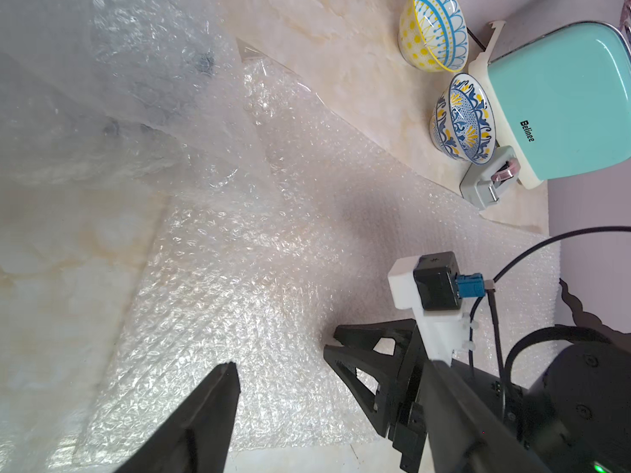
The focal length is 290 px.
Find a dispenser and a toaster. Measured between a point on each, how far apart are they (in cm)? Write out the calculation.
Dispenser: at (487, 181), depth: about 43.4 cm
Toaster: at (567, 105), depth: about 43.8 cm
Offset in the image plane: about 16.6 cm
Depth offset = 43.8 - 43.4 = 0.4 cm
Distance = sqrt(offset in the image plane^2 + depth offset^2) = sqrt(16.6^2 + 0.4^2) = 16.6 cm
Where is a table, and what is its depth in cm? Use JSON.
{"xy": [4, 292], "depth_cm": 16.4}
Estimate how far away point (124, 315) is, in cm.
19.5
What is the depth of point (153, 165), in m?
0.162
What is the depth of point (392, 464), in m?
0.317
